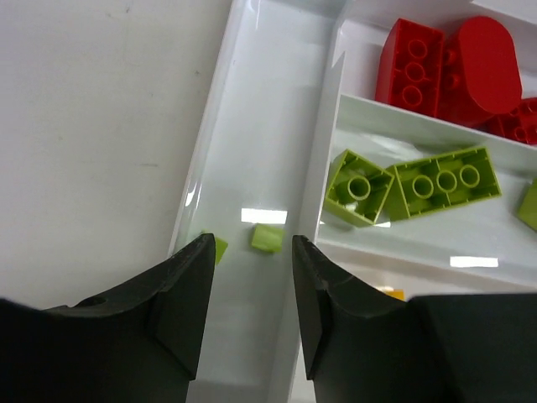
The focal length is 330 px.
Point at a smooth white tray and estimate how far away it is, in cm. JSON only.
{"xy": [260, 165], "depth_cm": 19.5}
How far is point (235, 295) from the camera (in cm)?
18.1
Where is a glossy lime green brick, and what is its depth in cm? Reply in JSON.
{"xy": [358, 185], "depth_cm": 18.1}
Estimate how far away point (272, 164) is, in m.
0.196
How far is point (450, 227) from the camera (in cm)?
20.6
